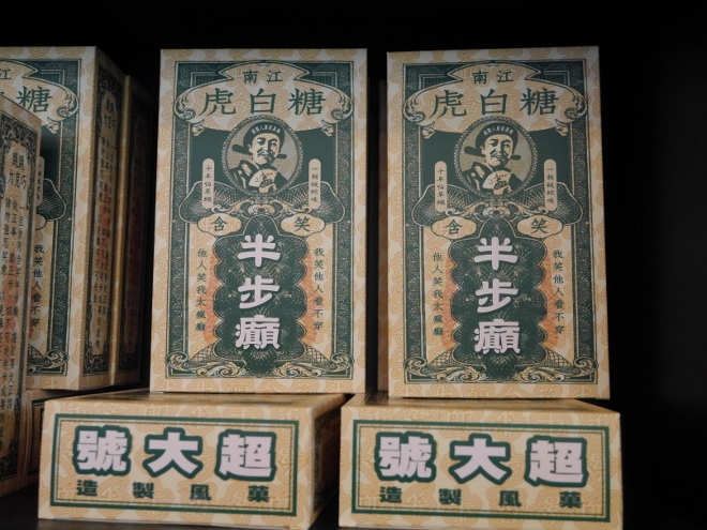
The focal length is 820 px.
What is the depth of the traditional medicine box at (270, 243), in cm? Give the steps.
Edge pixels: (259, 49), (257, 393)
Actual size ≈ 22.3 cm
Apparent size = √((259 - 257)² + (393 - 49)²) = 344 px
Depth = focal length · actual size / apparent size = 820 · 22.3 / 344 = 53.2 cm
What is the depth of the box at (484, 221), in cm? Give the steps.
Edge pixels: (492, 48), (499, 397)
Actual size ≈ 22.3 cm
Apparent size = √((499 - 492)² + (397 - 48)²) = 349 px
Depth = focal length · actual size / apparent size = 820 · 22.3 / 349 = 52.4 cm
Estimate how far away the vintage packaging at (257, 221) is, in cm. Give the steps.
Edge pixels: (259, 49), (257, 393)
Actual size ≈ 22.3 cm
Apparent size = √((259 - 257)² + (393 - 49)²) = 344 px
Depth = focal length · actual size / apparent size = 820 · 22.3 / 344 = 53.2 cm
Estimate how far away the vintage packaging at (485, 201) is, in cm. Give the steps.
Edge pixels: (498, 49), (498, 397)
Actual size ≈ 22.3 cm
Apparent size = 397 - 49 = 348 px
Depth = focal length · actual size / apparent size = 820 · 22.3 / 348 = 52.5 cm
